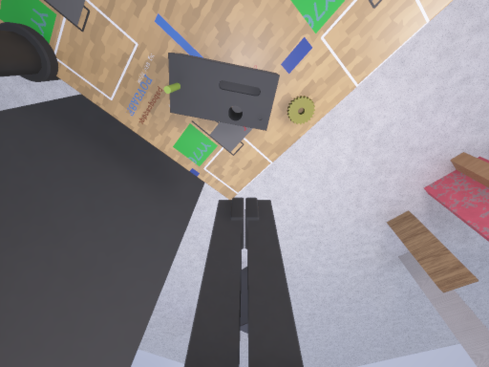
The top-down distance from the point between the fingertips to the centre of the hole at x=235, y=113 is 29 millimetres.
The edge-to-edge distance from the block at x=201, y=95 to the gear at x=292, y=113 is 37 millimetres.
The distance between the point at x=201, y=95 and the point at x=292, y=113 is 179 millimetres.
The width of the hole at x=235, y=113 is 26 millimetres.
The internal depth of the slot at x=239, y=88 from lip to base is 11 millimetres.
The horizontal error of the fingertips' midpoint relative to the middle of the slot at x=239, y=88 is 43 millimetres.
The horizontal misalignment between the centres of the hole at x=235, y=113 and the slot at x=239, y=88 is 41 millimetres.
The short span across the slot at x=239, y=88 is 14 millimetres.
